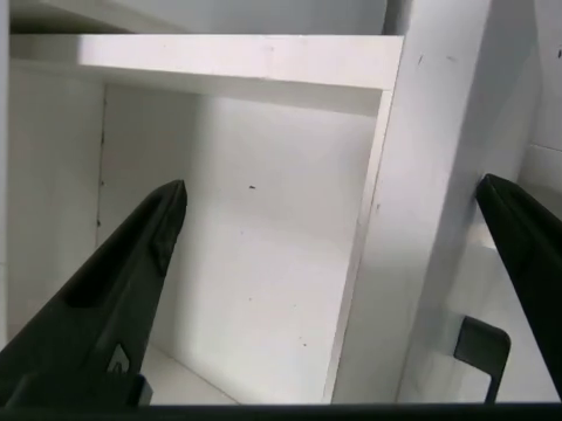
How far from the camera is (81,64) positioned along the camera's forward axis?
230 mm

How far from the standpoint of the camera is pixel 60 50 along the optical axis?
0.782 feet

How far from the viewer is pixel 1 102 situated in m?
0.211

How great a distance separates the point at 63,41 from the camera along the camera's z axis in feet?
0.771

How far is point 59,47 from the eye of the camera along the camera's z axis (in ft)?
0.783

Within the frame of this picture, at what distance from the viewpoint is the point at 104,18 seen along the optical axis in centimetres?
23.3

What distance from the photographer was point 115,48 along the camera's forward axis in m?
0.210

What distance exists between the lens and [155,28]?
10.10 inches

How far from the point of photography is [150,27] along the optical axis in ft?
0.835
